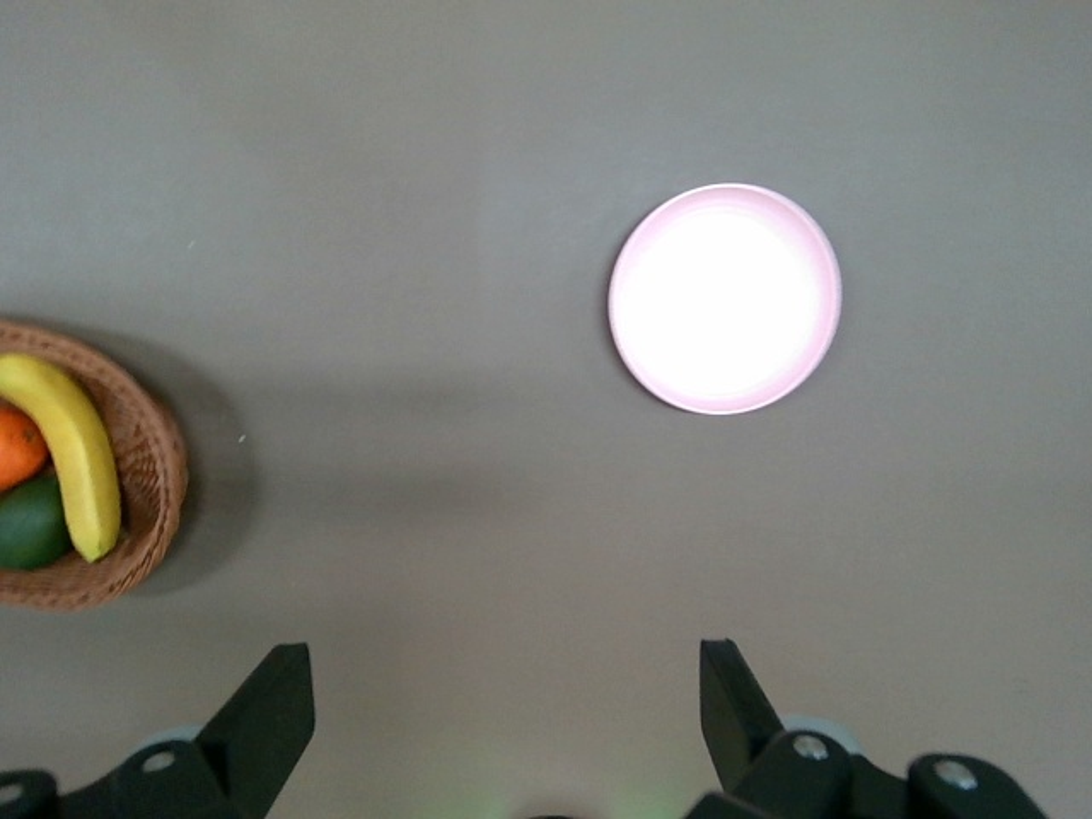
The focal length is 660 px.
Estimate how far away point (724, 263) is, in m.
0.575
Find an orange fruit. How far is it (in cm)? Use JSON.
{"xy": [24, 453], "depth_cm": 56.2}
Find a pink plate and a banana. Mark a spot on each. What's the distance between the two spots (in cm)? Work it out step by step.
Pink plate: at (726, 282), depth: about 57.8 cm
Banana: at (36, 384), depth: about 54.1 cm
Difference in the image plane: about 58.6 cm
Depth difference = 57.8 - 54.1 = 3.7 cm
Straight-line distance = sqrt(difference in the image plane^2 + depth difference^2) = sqrt(58.6^2 + 3.7^2) = 58.7 cm
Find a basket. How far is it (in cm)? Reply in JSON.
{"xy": [149, 451], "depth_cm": 60.1}
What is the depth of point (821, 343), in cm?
57.4
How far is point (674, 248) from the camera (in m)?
0.572
